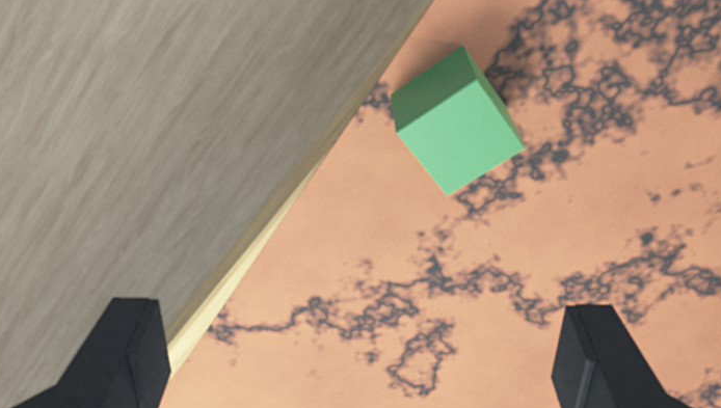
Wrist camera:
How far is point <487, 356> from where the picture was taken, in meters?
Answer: 0.357
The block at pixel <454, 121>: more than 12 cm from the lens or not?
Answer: yes
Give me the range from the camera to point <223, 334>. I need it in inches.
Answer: 13.6
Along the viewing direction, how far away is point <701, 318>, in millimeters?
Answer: 345
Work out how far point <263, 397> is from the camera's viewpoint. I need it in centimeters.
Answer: 37.2
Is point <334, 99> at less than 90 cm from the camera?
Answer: no
